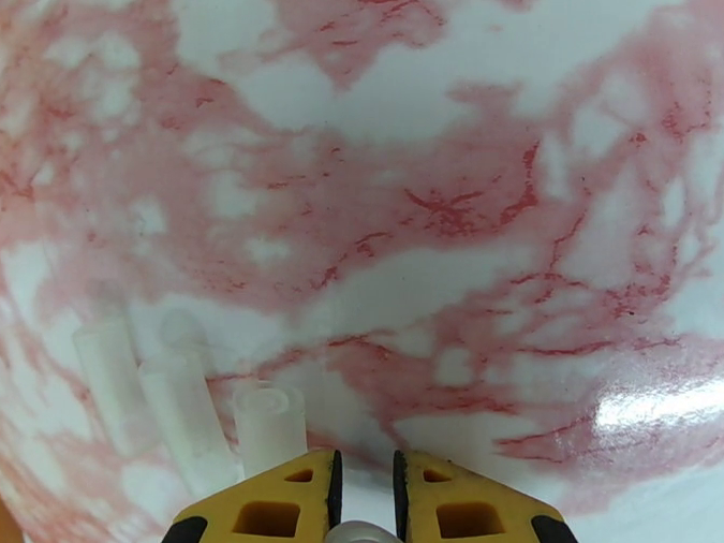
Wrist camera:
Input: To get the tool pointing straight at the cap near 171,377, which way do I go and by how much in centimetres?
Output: Left by 5 cm / up by 1 cm
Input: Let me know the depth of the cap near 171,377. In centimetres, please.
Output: 10 cm
